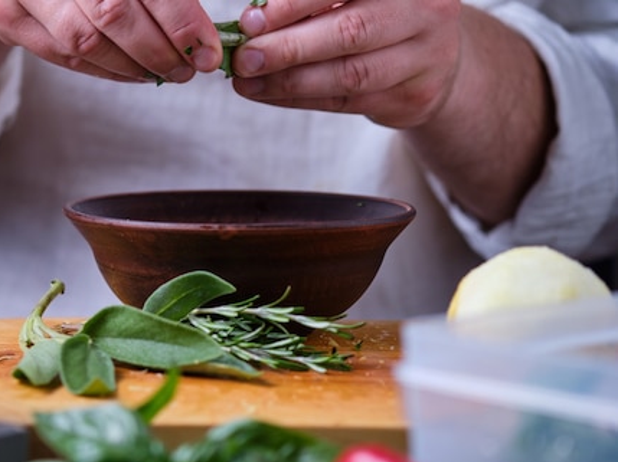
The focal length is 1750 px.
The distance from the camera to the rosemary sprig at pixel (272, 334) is 86 cm.
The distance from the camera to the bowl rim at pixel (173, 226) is 85 cm.
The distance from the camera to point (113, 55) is 93 cm.
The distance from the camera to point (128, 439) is 65 cm.
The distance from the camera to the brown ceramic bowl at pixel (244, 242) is 85 cm.
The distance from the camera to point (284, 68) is 95 cm.
